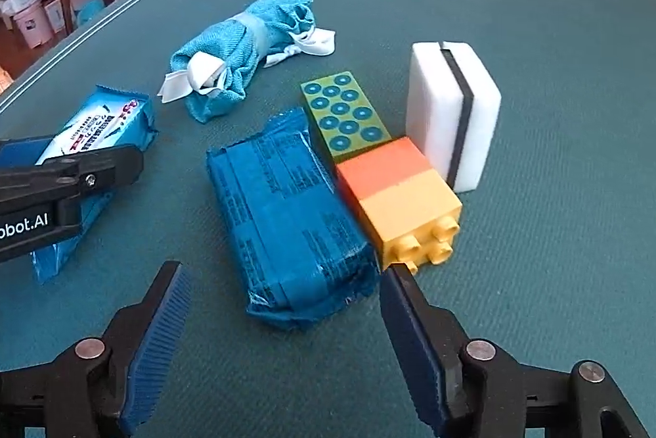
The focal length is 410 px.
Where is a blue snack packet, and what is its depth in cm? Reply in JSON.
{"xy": [305, 256], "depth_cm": 13.8}
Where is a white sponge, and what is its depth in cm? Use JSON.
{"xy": [454, 99], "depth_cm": 13.5}
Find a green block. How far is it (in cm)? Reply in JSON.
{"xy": [345, 120], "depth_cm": 19.2}
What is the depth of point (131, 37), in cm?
35.5
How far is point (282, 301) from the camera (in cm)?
13.4
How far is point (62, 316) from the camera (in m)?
0.160
